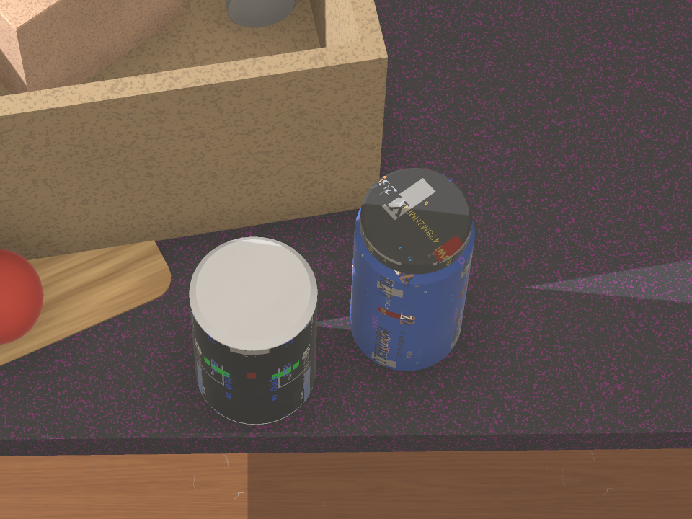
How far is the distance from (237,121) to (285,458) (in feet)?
3.538

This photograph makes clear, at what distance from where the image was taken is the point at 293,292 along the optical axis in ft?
4.021

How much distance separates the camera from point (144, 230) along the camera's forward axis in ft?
4.432

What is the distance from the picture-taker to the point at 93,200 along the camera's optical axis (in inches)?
51.45

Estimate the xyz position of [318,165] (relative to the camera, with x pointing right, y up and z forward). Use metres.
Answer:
(-0.017, 0.058, 1.324)

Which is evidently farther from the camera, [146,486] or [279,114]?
[146,486]

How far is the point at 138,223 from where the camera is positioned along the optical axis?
1.342 m

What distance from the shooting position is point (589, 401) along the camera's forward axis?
1.318m

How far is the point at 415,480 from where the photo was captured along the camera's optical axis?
229.0 cm

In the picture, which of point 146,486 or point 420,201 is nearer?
point 420,201

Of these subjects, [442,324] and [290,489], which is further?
[290,489]

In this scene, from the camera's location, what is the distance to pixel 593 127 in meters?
1.415

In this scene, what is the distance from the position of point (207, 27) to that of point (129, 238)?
173mm

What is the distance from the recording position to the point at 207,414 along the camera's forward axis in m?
1.308

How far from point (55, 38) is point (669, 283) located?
0.421 m

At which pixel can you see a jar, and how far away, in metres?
(411, 269), 1.210 metres

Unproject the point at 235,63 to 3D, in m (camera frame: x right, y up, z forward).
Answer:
(-0.064, 0.113, 1.229)

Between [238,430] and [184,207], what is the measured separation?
145 millimetres
